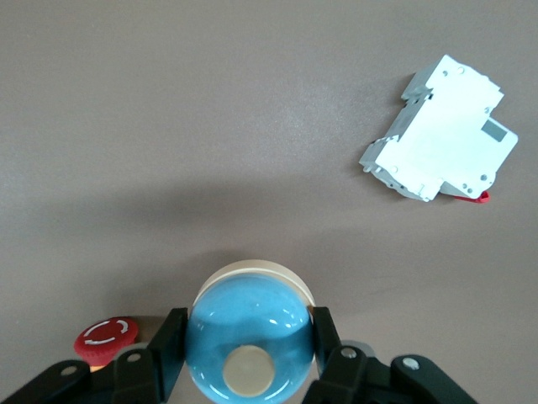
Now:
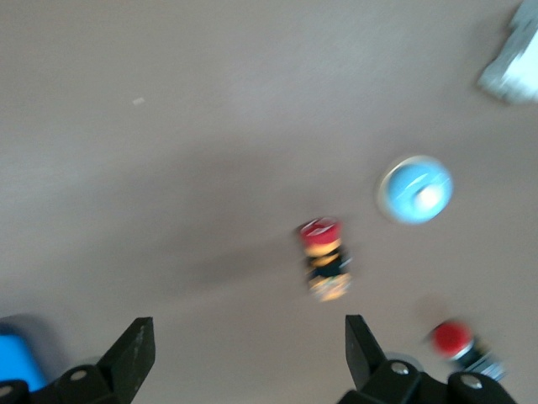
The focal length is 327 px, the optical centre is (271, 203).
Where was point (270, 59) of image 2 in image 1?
[74, 84]
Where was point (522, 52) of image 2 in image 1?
[401, 134]
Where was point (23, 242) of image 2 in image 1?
out of view
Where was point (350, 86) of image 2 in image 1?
[181, 138]
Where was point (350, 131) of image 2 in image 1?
[177, 200]
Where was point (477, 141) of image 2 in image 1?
[352, 243]
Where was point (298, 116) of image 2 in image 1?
[106, 167]
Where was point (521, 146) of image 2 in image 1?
[412, 259]
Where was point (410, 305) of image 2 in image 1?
out of view
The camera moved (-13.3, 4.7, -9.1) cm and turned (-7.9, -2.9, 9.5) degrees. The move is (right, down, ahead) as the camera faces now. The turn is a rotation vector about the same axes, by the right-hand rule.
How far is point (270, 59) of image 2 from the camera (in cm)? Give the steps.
Same point in image 1: (74, 84)
Lens distortion: small
Corrected for the turn = (74, 84) rotated by (7.9, 2.9, -9.5) degrees = (65, 69)
Shift in x = 65 - 270 = -205 px
Pixels from centre = 65 - 271 = -206 px
Depth = (focal length * move right - pixels from centre * move ahead) / shift = (327 * (-13.3) - (-206) * (-9.1)) / (-205) = (-4349.1 - 1874.6) / (-205) = -6223.7 / (-205) = 30.4 cm
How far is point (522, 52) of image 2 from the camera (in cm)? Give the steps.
Same point in image 1: (401, 134)
Lens distortion: small
Corrected for the turn = (401, 134) rotated by (7.9, 2.9, -9.5) degrees = (409, 60)
Shift in x = 409 - 522 = -113 px
Pixels from centre = 409 - 271 = 138 px
Depth = (focal length * move right - pixels from centre * move ahead) / shift = (327 * (-13.3) - 138 * (-9.1)) / (-113) = (-4349.1 - (-1255.8)) / (-113) = -3093.3 / (-113) = 27.4 cm
